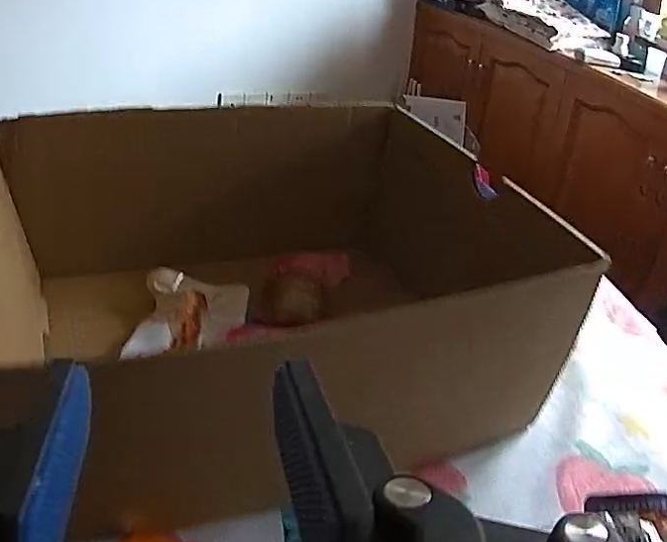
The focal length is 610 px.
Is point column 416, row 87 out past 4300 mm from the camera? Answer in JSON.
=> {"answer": false}
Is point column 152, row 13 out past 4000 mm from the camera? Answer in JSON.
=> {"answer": false}
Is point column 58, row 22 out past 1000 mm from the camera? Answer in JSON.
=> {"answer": true}
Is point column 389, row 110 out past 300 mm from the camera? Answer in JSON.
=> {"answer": true}
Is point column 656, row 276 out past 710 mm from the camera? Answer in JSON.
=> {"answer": true}
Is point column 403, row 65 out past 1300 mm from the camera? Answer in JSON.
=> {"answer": true}
